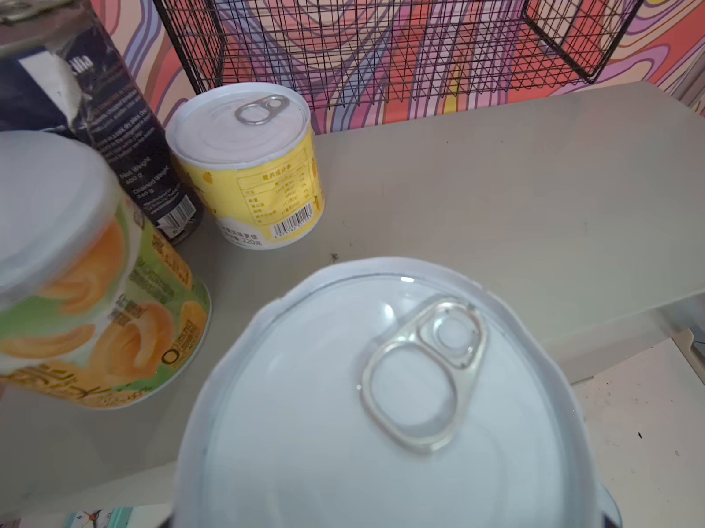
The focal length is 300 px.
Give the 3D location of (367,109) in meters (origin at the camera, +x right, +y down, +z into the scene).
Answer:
(0.025, -0.225, 0.455)

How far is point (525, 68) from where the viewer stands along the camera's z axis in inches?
17.40

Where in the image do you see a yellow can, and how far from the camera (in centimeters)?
[252,174], 15.3 centimeters

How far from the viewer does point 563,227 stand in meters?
0.189

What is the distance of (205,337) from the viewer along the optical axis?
0.167m

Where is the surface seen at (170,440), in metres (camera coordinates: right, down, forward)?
(-0.081, 0.074, 0.143)

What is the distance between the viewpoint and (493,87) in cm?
45.8

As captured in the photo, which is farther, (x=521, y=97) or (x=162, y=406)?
(x=521, y=97)

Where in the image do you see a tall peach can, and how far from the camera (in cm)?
(69,283), 10.1 cm

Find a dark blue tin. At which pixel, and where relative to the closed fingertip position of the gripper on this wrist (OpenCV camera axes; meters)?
(91, 115), offset (-0.122, -0.111, 0.046)

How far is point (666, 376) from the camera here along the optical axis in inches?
17.47

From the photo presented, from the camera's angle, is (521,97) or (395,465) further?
(521,97)

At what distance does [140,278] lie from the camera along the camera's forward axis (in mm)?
125

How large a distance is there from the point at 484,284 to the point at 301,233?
0.392ft

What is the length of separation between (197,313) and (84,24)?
125 mm

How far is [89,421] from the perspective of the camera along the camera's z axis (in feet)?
0.493

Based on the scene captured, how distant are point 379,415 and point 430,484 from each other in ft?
0.076

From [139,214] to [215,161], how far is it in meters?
0.041

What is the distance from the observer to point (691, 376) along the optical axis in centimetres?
44.0

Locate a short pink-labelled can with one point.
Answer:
[390,412]

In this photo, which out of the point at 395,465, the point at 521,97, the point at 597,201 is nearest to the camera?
the point at 395,465
